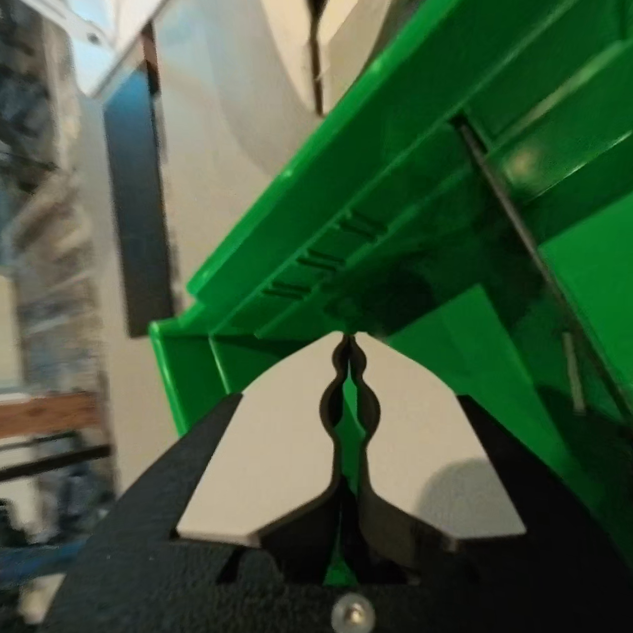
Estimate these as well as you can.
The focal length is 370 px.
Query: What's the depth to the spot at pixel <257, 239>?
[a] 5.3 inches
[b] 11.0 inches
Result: a
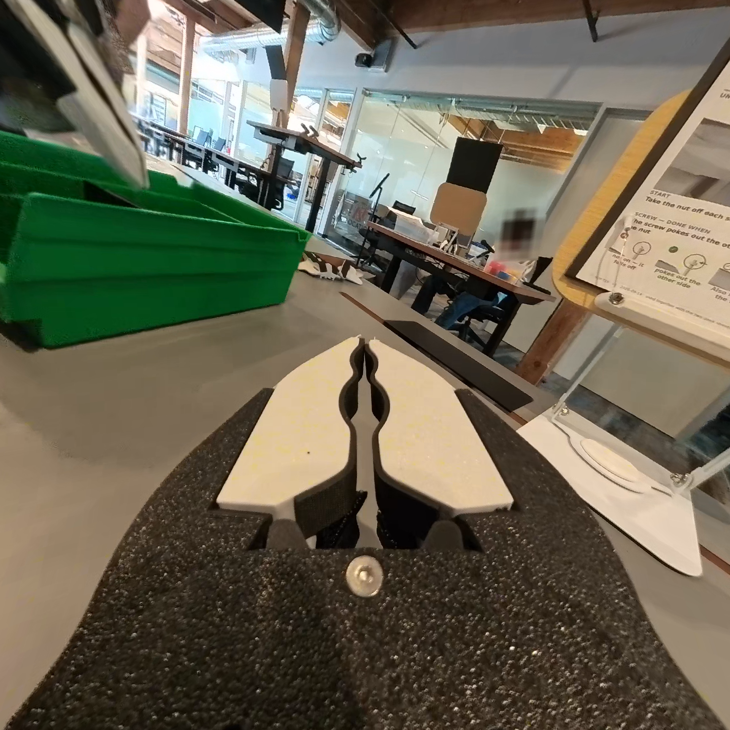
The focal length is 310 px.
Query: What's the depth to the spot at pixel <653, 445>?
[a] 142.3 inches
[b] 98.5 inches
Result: b
